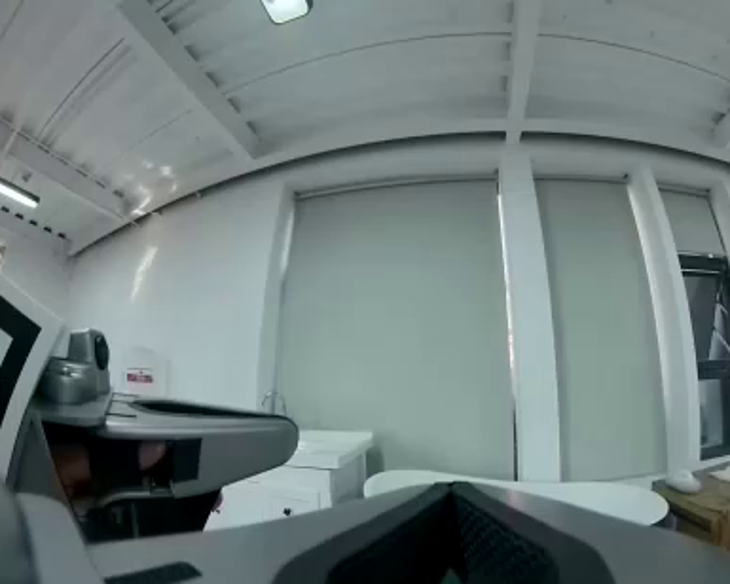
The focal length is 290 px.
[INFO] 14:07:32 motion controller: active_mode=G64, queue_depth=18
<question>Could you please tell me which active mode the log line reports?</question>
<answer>The log line reports the active mode as G64.</answer>
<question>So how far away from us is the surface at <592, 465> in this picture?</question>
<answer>1.08 meters</answer>
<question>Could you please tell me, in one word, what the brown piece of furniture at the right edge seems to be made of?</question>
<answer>Wood</answer>
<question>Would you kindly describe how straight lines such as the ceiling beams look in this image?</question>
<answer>The view has a wide-angle, fisheye-like distortion that makes some straight lines look curved.</answer>
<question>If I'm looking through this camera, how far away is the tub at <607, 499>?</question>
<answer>0.78 meters</answer>
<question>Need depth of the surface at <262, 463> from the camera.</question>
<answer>0.14 meters</answer>
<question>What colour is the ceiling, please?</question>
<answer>The ceiling is white.</answer>
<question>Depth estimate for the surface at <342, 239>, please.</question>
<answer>2.12 meters</answer>
